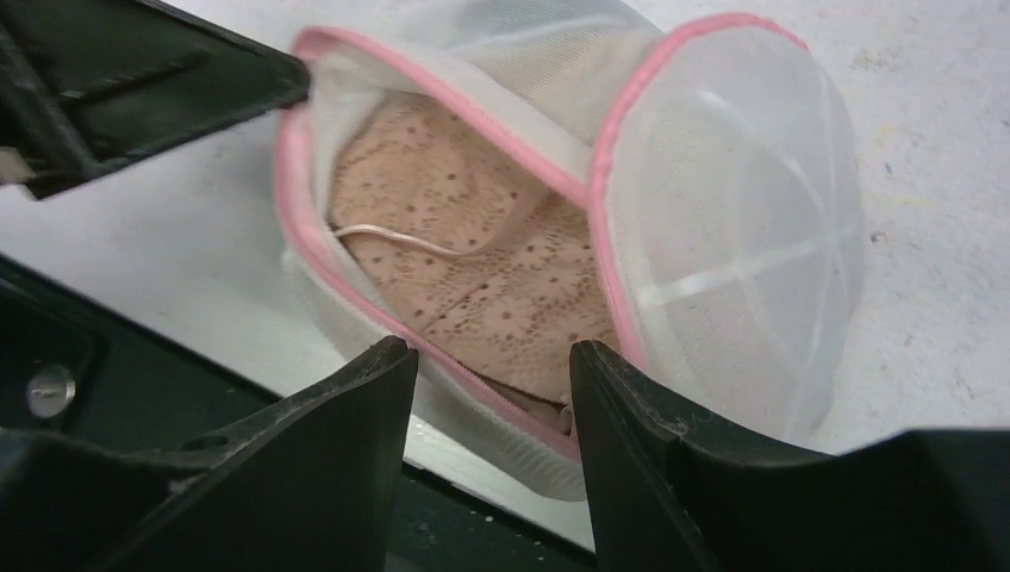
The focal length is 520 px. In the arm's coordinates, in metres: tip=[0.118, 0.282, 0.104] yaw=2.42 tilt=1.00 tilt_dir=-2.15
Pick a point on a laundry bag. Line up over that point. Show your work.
Laundry bag: pixel (566, 173)
Going straight down, the gripper lands at: (500, 348)
Offset right in the picture ≈ 0.022 m
Offset up in the picture ≈ 0.050 m
Picture right, in the arm's axes = (cos(yaw), sin(yaw)) = (cos(2.42), sin(2.42)) = (-0.751, 0.661)
Picture up, in the arm's axes = (-sin(yaw), cos(yaw)) = (-0.661, -0.751)
Move = offset right · picture right + offset up · picture up = 0.022 · (-0.751, 0.661) + 0.050 · (-0.661, -0.751) = (-0.050, -0.023) m
Goal = tip + move = (0.118, 0.282) + (-0.050, -0.023) = (0.068, 0.259) m
Length of the move = √((-0.050)² + (-0.023)²) = 0.055 m
Lined up before moving (within 0.02 m)? 0.055 ≥ 0.02, so no
